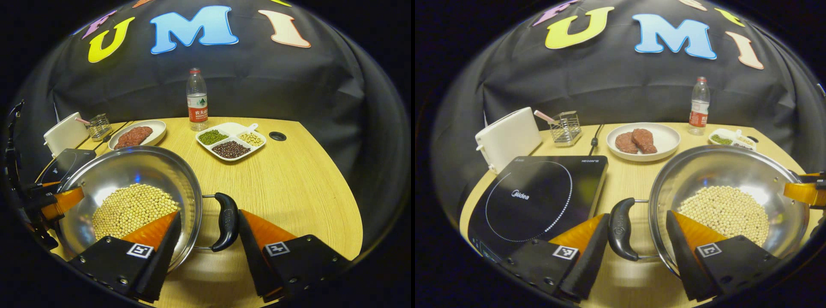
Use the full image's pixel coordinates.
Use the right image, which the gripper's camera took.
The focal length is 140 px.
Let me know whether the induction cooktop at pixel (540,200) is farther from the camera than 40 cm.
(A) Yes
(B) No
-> B
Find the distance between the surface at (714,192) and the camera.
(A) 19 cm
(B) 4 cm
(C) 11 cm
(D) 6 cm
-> A
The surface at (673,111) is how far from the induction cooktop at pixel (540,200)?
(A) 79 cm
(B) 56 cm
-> B
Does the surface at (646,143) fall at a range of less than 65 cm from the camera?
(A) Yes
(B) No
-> A
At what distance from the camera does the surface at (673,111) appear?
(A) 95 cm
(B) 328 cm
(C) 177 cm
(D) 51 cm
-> D
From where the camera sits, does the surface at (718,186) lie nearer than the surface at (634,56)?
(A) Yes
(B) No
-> A
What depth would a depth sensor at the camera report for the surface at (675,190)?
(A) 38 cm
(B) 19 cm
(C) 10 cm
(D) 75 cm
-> B
